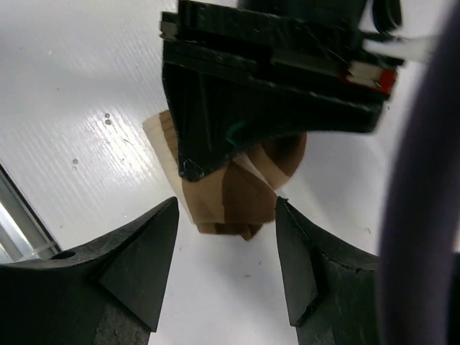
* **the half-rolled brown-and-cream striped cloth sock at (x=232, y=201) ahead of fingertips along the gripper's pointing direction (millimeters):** 13
